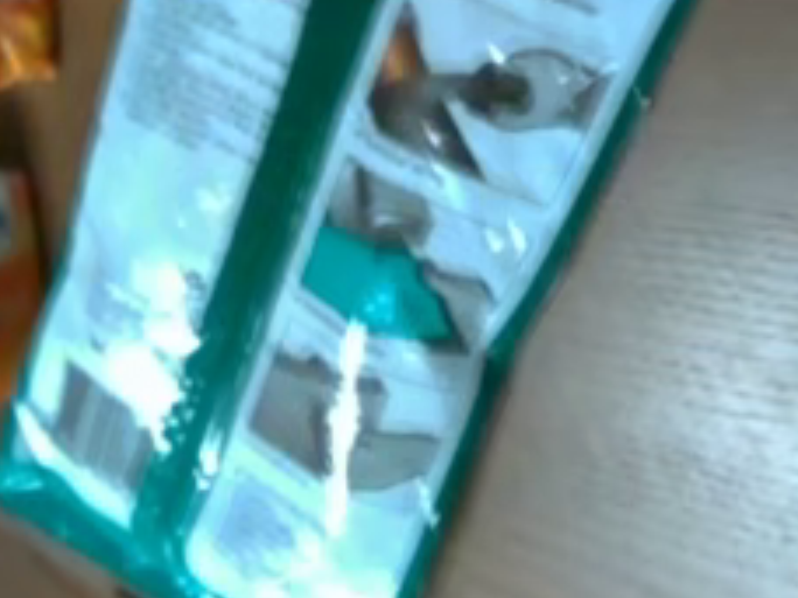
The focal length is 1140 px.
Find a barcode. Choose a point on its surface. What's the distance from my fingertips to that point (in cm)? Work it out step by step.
Where the fingertips would meet: pixel (389, 597), depth ~ 9.5 cm
Barcode: pixel (103, 435), depth ~ 33.2 cm
Ahead = object depth - fingertip depth = 33.2 - 9.5 = 23.7 cm
Right of the fingertips ~ -8.4 cm
Down from the fingertips ~ 4.0 cm
Distance = sqrt(ahead**2 + right**2 + down**2) = sqrt(23.7**2 + (-8.4)**2 + 4.0**2) = 25.5 cm
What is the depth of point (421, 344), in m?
0.28
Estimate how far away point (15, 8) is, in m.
0.34
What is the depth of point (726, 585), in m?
0.28
